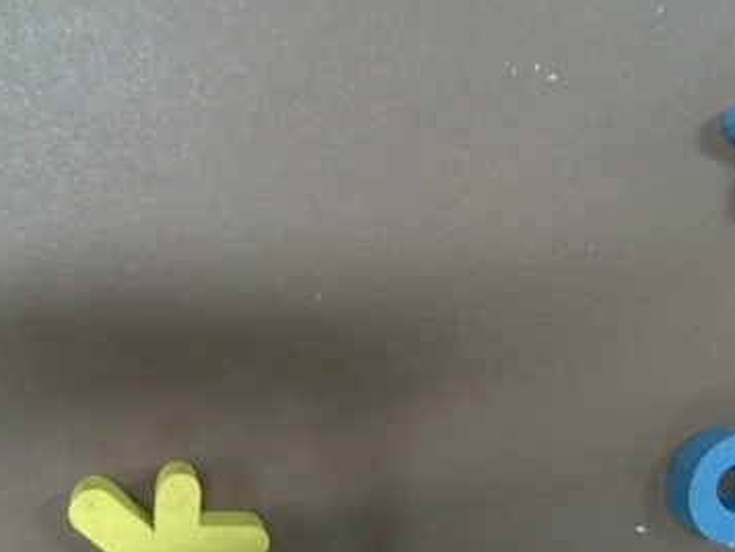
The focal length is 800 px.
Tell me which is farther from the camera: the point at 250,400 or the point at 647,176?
the point at 647,176

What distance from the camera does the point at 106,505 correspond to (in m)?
0.135

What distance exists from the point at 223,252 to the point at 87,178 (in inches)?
1.07

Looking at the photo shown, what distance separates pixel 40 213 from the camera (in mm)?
135

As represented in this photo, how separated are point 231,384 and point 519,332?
59 mm

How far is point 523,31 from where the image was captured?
0.525ft

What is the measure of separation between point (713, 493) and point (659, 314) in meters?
0.040

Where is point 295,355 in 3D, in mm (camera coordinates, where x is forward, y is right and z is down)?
(151, -14, 15)

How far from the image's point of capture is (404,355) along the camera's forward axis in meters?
0.157

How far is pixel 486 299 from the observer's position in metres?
0.162

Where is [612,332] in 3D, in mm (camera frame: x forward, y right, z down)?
(171, 51, 12)

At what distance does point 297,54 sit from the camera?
14.7 centimetres

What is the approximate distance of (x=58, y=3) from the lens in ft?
0.439

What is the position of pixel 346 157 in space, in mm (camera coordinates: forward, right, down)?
(151, -4, -22)

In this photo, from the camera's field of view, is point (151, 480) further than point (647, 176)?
No

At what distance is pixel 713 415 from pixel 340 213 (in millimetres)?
96

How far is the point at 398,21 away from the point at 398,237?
40mm

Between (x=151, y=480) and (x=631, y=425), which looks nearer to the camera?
(x=151, y=480)

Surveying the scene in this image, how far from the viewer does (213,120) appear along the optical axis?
0.143 m

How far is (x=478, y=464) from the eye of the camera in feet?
0.538

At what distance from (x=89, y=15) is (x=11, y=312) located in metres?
0.053
